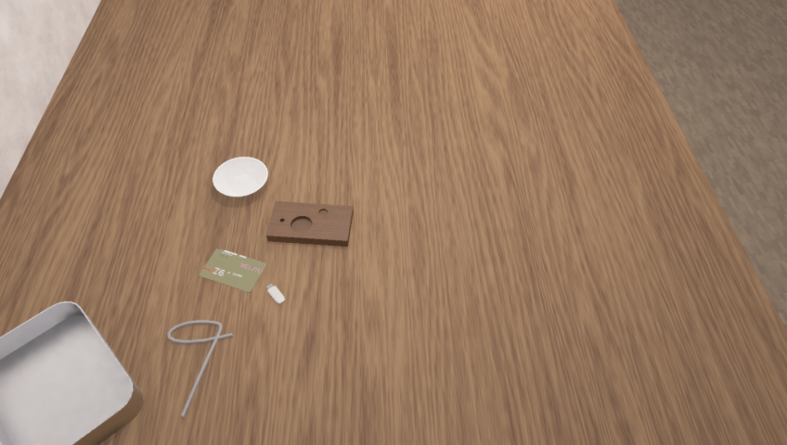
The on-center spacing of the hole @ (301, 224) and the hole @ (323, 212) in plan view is 40 mm.
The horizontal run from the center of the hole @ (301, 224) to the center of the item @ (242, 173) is 143 mm.
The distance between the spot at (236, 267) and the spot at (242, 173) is 191 mm.
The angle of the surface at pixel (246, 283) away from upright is 90 degrees.
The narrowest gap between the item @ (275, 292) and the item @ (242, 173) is 166 mm.
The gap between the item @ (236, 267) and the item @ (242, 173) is 90 mm.
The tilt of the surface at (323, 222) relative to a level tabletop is 0 degrees.
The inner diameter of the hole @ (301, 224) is 34 mm.
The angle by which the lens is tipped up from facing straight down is 38 degrees.
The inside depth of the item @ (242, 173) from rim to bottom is 21 mm.
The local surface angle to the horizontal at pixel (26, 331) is 90 degrees.
